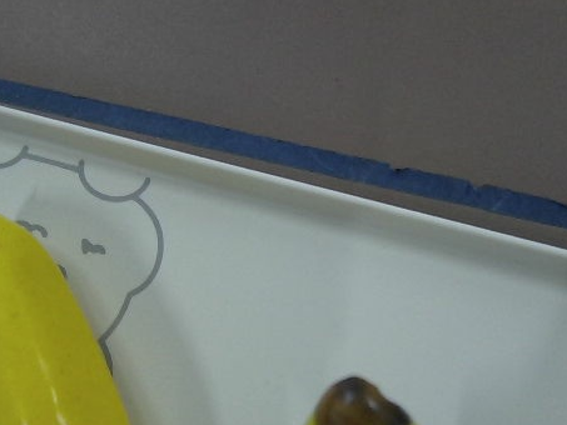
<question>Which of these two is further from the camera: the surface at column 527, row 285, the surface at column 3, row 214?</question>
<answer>surface at column 3, row 214</answer>
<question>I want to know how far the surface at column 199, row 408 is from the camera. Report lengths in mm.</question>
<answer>218</answer>
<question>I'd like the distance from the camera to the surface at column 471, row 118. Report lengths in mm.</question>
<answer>222</answer>
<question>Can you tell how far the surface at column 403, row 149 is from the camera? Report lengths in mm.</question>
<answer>224</answer>
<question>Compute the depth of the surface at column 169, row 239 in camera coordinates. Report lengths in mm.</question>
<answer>232</answer>
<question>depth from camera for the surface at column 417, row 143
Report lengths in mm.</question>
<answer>224</answer>
